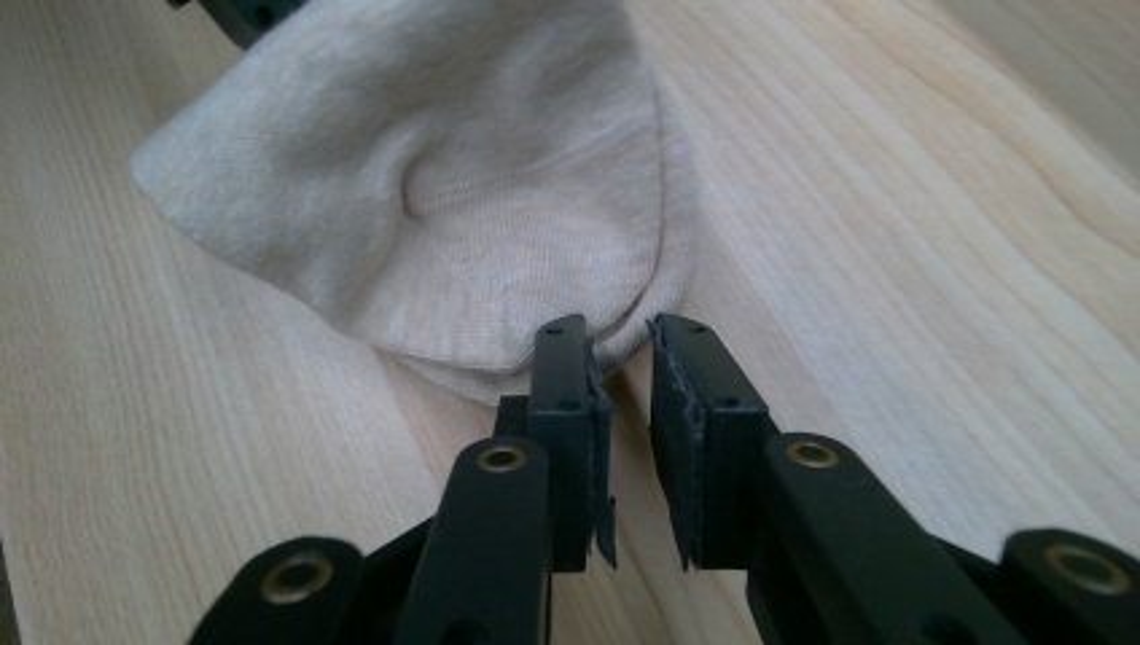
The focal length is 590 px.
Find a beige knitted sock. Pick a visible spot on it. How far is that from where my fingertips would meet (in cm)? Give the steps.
Where the fingertips would meet: at (615, 356), depth ~ 11.2 cm
Beige knitted sock: at (426, 165), depth ~ 9.2 cm
Forward = object depth - fingertip depth = 9.2 - 11.2 = -2.0 cm
Right of the fingertips ~ -3.1 cm
Down from the fingertips ~ -3.1 cm
Straight-line distance = sqrt(forward**2 + right**2 + down**2) = sqrt((-2.0)**2 + (-3.1)**2 + (-3.1)**2) = 4.8 cm
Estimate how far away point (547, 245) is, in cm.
9.8
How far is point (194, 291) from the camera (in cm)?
13.1
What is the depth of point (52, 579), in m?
0.113
